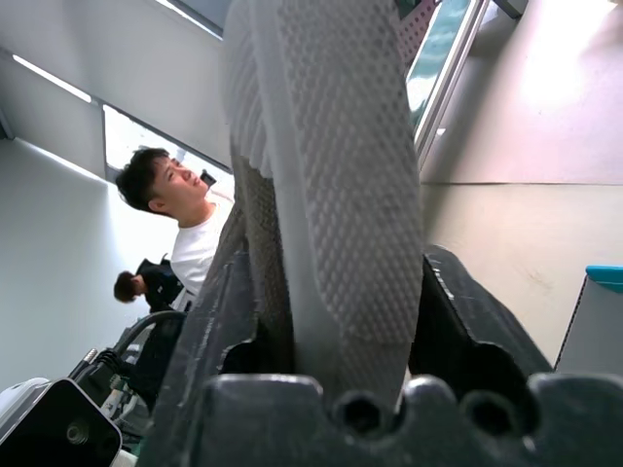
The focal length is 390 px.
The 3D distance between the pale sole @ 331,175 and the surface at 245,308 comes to 2.7 centimetres.
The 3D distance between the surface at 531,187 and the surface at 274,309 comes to 32.7 centimetres.
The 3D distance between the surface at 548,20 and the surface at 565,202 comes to 24.4 centimetres.
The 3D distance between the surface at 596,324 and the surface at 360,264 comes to 19.4 centimetres.
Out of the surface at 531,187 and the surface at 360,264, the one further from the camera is the surface at 531,187.
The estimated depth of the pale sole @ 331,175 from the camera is 5.9 centimetres.
